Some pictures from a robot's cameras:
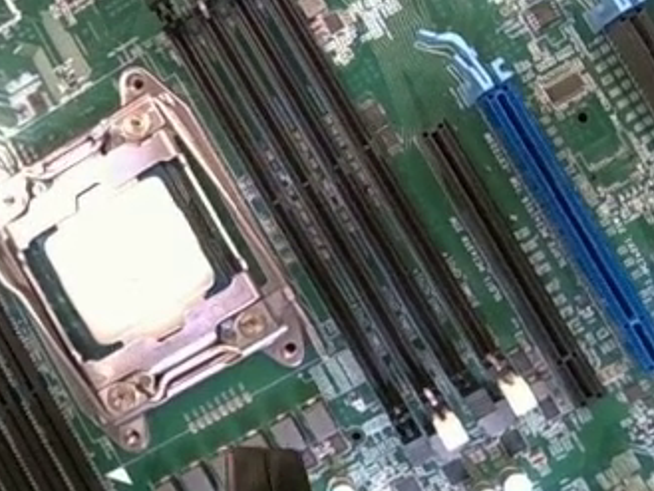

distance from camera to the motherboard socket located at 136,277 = 0.229 meters
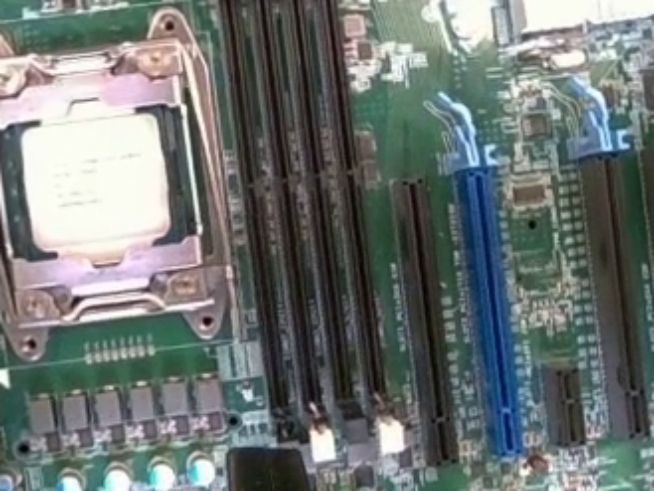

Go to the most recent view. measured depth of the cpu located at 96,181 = 0.230 meters
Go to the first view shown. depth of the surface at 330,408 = 0.238 meters
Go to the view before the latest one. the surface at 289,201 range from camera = 0.236 meters
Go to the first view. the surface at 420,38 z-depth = 0.238 meters
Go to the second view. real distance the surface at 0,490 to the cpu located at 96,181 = 0.101 meters
